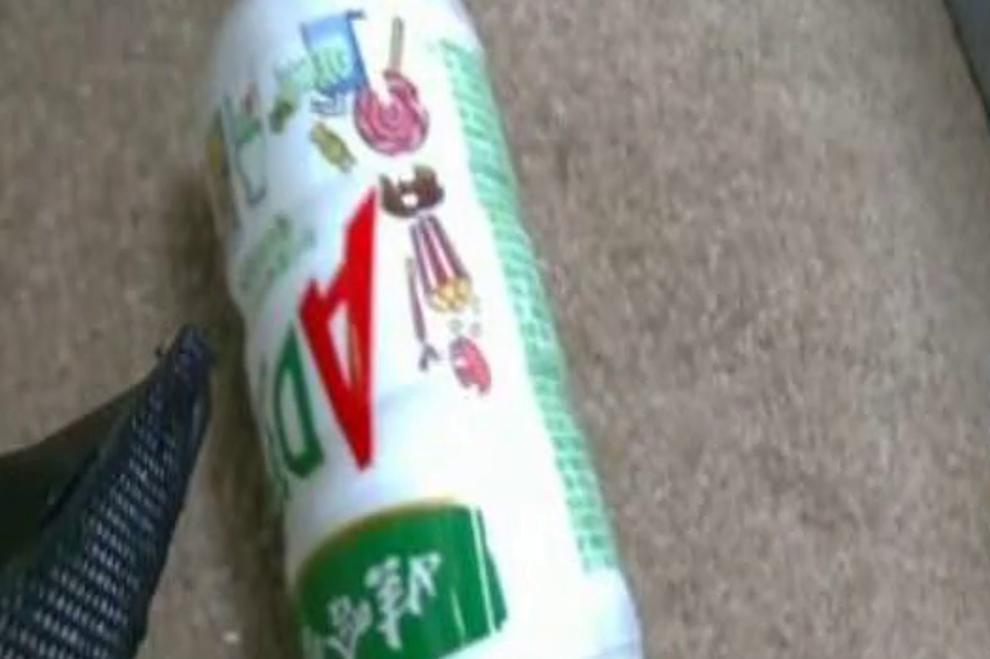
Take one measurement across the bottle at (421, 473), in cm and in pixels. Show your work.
Physical size ~ 5.2 cm
Opposite edges: (275, 502), (584, 443)
Size in the image = sqrt((584 - 275)**2 + (502 - 443)**2) = 315 px
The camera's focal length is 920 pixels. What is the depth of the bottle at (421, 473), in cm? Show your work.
Distance from the camera = focal length * physical size / size in the image = 920 * 5.2 / 315 = 15.2 cm
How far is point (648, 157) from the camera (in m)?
0.27
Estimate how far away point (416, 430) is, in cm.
14.3
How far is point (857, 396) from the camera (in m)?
0.28
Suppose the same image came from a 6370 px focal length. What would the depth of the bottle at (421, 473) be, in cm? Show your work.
Distance from the camera = focal length * physical size / size in the image = 6370 * 5.2 / 315 = 105.2 cm
